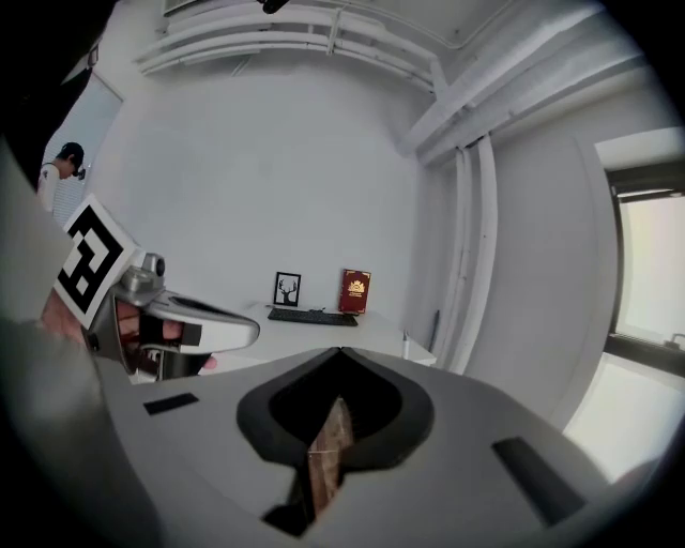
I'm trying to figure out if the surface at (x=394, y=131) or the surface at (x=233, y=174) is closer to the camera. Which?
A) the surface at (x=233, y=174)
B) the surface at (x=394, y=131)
A)

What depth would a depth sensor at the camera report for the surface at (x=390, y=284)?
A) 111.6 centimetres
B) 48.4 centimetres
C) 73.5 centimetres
A)

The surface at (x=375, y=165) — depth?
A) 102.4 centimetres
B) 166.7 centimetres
A)

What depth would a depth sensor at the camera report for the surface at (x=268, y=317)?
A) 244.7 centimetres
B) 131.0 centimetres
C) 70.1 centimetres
C)

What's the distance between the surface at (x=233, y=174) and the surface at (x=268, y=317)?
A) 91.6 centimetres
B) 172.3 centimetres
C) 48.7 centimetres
A)

